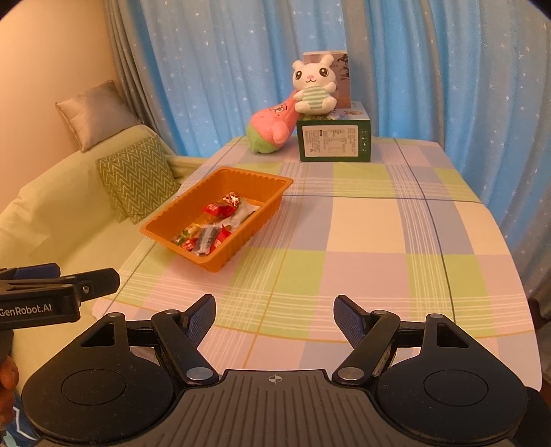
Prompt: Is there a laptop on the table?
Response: No, there is no laptop on the table.

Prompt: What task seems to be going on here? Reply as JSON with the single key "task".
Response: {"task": "picking up or sorting small packaged items from a tray on a table"}

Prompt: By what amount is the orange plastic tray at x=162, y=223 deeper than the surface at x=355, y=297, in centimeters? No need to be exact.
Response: by 14 cm

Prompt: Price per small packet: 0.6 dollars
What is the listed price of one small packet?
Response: One small packet is listed at 0.6 dollars.

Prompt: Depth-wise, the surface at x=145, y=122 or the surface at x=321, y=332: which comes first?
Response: It's the surface at x=321, y=332.

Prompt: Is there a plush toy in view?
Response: Yes, there is a plush toy near the far end of the table.

